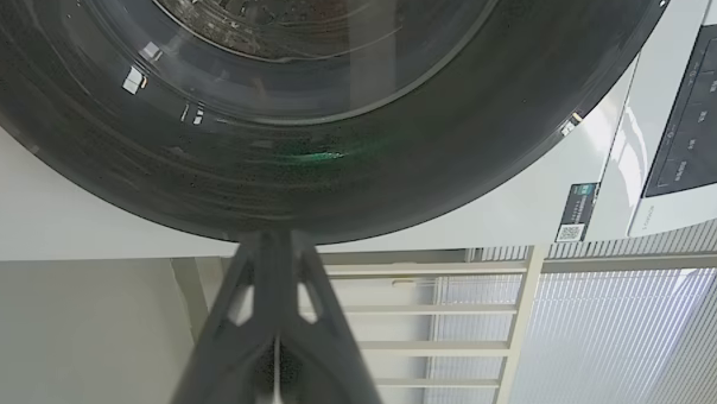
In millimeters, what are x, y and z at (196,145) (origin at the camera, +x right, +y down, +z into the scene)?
(-116, -40, 404)

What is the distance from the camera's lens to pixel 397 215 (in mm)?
431

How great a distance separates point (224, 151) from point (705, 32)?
338 mm

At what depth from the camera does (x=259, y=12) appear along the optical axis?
15.73 inches

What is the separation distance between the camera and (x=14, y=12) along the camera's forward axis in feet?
1.074

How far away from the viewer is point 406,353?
6.164ft

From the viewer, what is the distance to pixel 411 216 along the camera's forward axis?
431mm

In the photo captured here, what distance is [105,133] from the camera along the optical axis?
1.248 ft

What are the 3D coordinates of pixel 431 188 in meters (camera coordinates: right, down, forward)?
(0.051, -0.010, 0.421)

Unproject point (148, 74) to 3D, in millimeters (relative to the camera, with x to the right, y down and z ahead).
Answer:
(-150, -91, 397)

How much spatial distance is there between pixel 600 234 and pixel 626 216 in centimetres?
2.5

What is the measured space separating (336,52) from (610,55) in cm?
17.3

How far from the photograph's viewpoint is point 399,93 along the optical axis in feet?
1.321

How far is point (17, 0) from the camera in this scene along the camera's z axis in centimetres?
32.6

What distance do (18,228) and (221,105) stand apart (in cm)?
23.3

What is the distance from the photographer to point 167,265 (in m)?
1.523

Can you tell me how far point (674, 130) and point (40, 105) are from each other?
461 mm

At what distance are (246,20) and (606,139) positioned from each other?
0.282m
